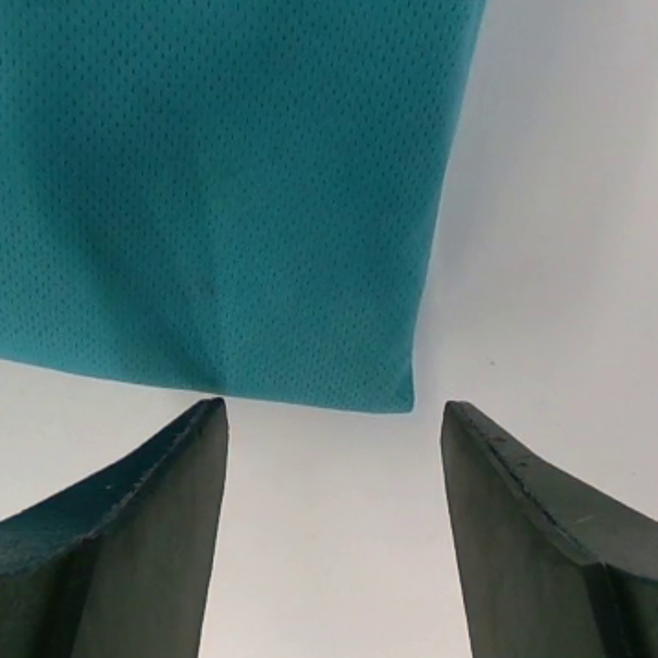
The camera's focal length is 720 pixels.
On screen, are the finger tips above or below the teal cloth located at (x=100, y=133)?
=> below
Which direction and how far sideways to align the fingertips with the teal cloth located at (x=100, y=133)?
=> left by 0.040 meters
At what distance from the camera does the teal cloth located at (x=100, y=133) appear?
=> 0.124 meters
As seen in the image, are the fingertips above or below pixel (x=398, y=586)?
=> above
